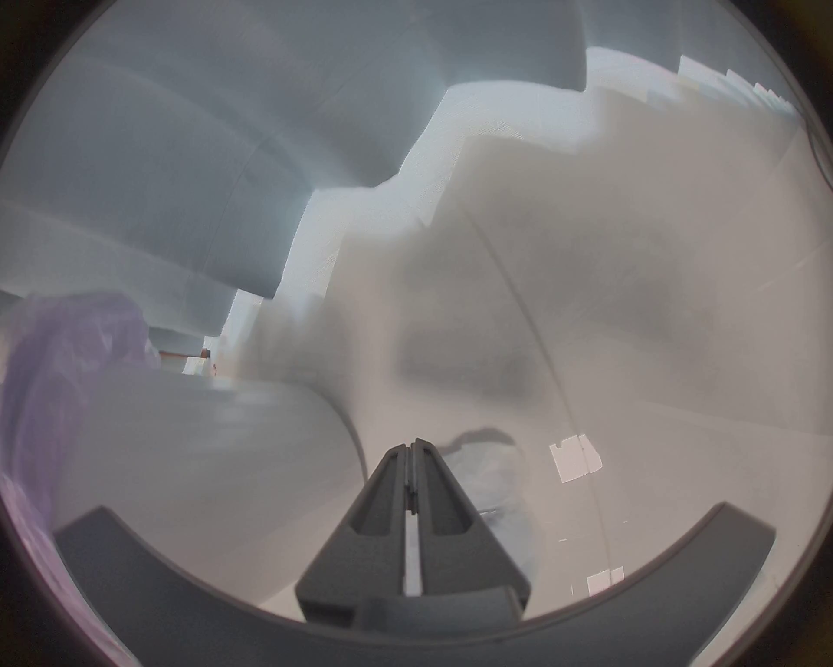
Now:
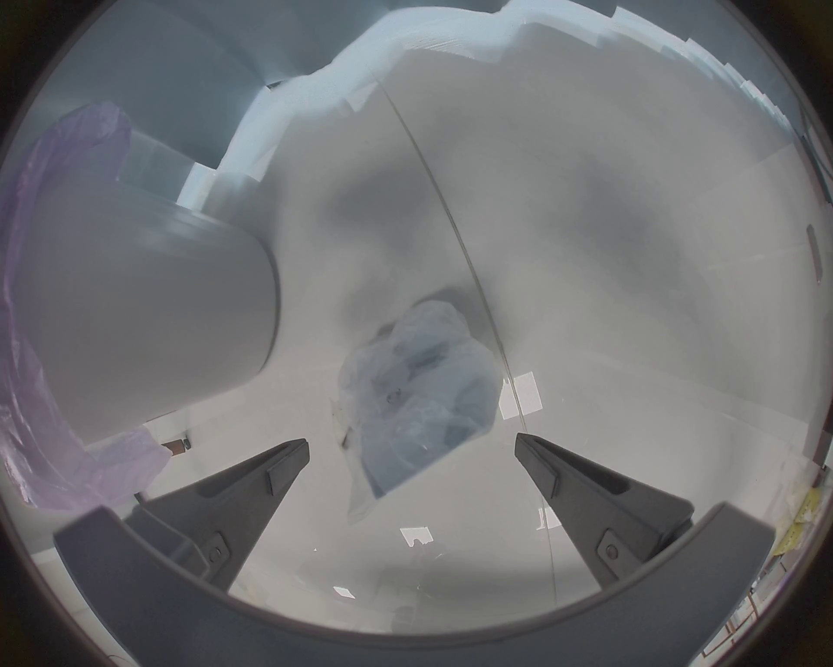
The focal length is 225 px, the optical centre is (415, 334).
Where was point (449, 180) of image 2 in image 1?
[576, 375]
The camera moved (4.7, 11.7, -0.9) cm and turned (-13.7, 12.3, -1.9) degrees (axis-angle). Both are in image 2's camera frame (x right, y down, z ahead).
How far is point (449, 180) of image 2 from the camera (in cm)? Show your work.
Same point in image 1: (576, 375)
Lens distortion: too large to triangulate
Estimated depth ≈ 15.3 cm
